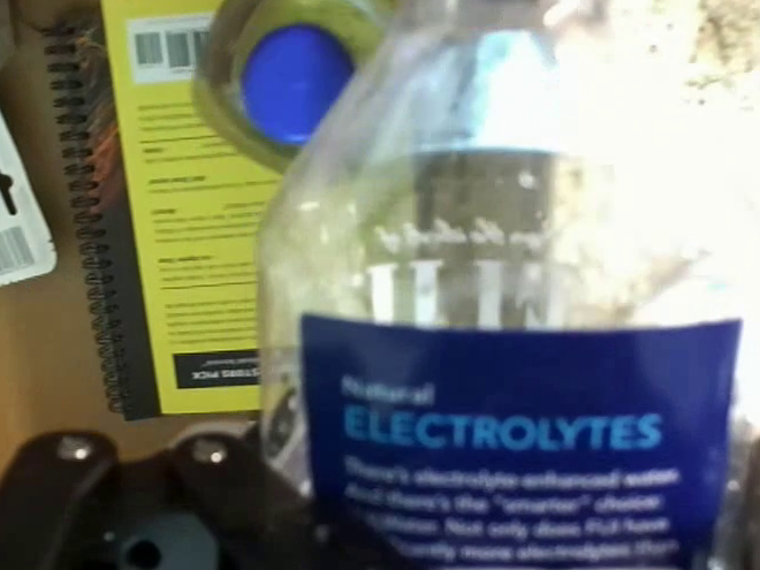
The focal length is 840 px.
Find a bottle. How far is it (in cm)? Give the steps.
Pixel: (503, 327)
Opposite edges: (258, 239), (712, 239)
Span in the image = 712 - 258 = 454 px
Actual span ≈ 5.4 cm
Distance from the camera = focal length × actual span / span in the image = 840 × 5.4 / 454 = 10.0 cm
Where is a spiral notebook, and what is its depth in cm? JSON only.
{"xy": [171, 195], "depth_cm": 40.9}
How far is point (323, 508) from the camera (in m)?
0.101
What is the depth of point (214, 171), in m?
0.404
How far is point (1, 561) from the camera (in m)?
0.096
